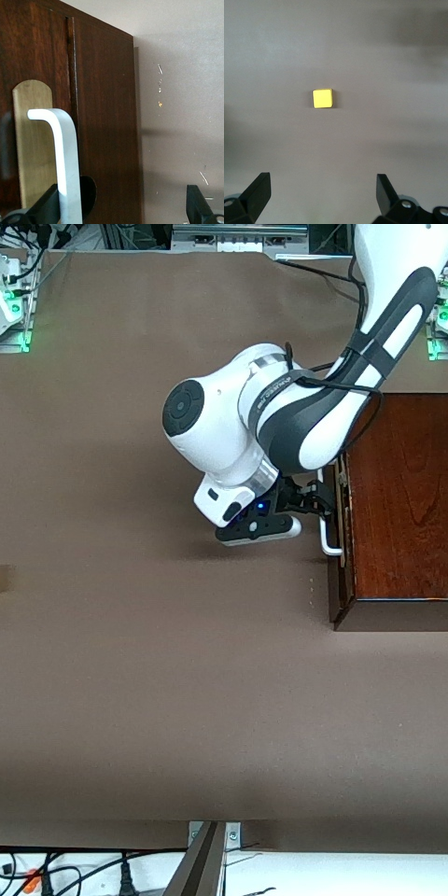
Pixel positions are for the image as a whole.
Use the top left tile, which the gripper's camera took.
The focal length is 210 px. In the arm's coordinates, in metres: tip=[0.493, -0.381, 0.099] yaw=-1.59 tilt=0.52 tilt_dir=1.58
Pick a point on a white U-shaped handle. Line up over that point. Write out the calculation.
White U-shaped handle: at (67, 167)
Going straight down, the gripper lands at: (173, 153)
Offset right in the image ≈ -0.016 m
Offset up in the image ≈ 0.030 m, ignoring height (the point only appears below the landing spot because of the viewpoint)
Image right, in the arm's axes = (cos(yaw), sin(yaw)) = (cos(-1.59), sin(-1.59)) = (-0.019, -1.000)
Image up, in the arm's axes = (-sin(yaw), cos(yaw)) = (1.000, -0.019)
Move = offset right × image right + offset up × image up = -0.016 × (-0.019, -1.000) + 0.030 × (1.000, -0.019) = (0.030, 0.015) m
New position = tip + move = (0.493, -0.381) + (0.030, 0.015) = (0.523, -0.366) m
Distance to move = √(0.030² + 0.015²) = 0.034 m
Lined up already (within 0.02 m)? 0.034 ≥ 0.02, so no
